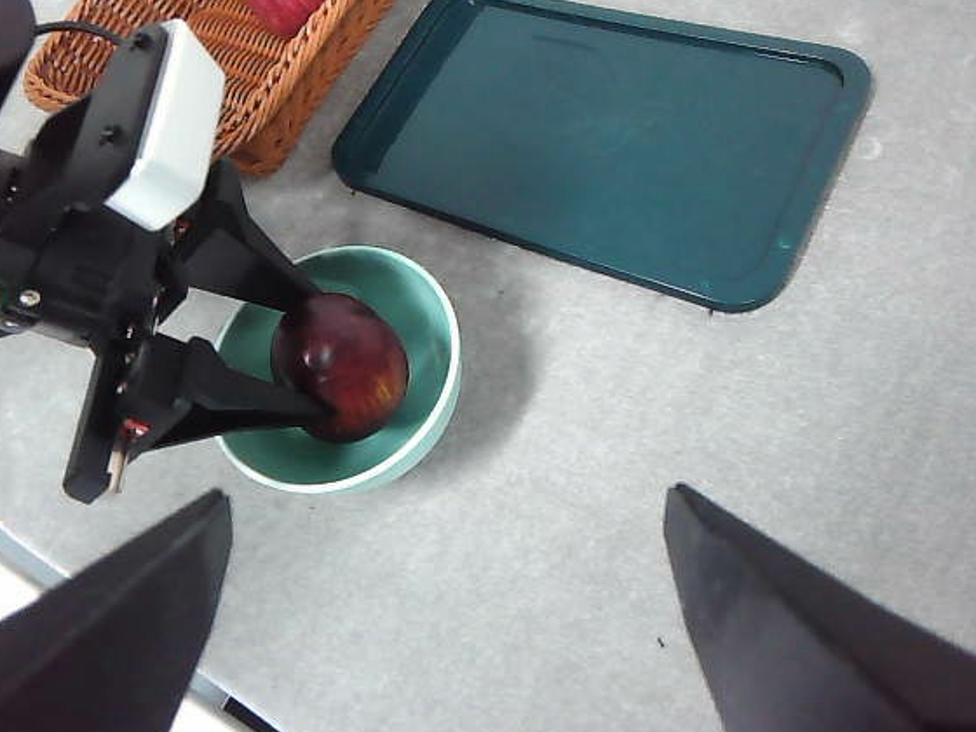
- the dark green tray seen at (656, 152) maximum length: 267mm.
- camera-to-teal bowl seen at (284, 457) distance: 365mm.
